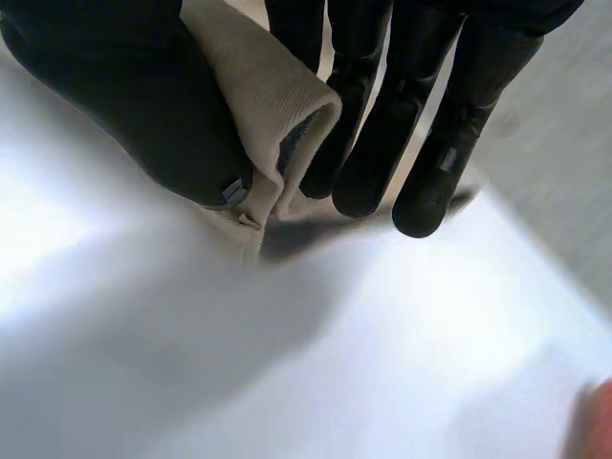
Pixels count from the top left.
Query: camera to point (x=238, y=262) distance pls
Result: 19.9 centimetres
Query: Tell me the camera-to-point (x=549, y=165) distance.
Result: 47.3 centimetres
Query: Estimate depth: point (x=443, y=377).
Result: 23.7 centimetres
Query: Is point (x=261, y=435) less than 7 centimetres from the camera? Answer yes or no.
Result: no
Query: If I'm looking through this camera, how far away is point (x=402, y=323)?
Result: 24.7 centimetres
